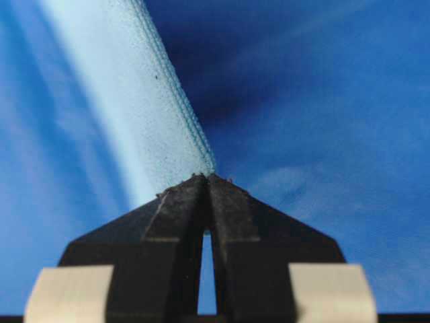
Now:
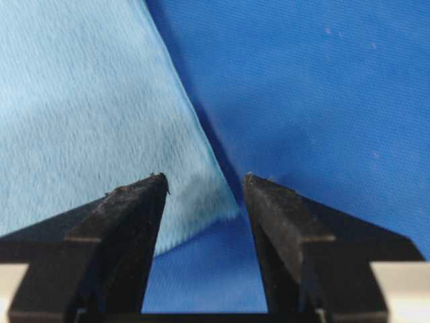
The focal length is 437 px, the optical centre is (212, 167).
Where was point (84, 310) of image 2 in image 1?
on the gripper
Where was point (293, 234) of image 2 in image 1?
on the gripper
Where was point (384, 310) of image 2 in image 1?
on the gripper
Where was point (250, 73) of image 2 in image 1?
out of view
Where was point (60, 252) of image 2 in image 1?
on the gripper
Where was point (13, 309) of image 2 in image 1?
on the gripper
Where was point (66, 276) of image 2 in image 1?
on the gripper
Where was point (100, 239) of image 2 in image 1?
on the gripper
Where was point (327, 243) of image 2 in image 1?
on the gripper
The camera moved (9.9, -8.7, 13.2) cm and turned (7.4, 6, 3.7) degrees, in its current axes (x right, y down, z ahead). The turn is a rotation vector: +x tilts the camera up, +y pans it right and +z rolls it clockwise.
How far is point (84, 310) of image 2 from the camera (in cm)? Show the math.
Match in image 1: it moves with the camera, so can't triangulate
Depth ≈ 8.0 cm
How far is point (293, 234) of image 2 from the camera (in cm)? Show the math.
Match in image 1: it moves with the camera, so can't triangulate
Depth ≈ 9.6 cm
